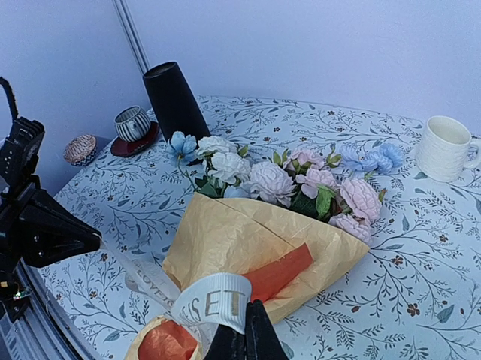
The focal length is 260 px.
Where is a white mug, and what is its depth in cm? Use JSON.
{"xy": [452, 150], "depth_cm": 31.8}
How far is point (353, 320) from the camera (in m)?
0.260
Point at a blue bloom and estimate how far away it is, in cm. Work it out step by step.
Pixel: (181, 146)
Edges: (180, 160), (182, 133)
Size in the image = sqrt((182 - 180)^2 + (160 - 133)^2) = 27 px
Real size: about 5.0 cm
Depth = focal length * real size / size in the image = 260 * 5.0 / 27 = 48.1 cm
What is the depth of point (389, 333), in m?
0.235
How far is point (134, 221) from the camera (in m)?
0.465
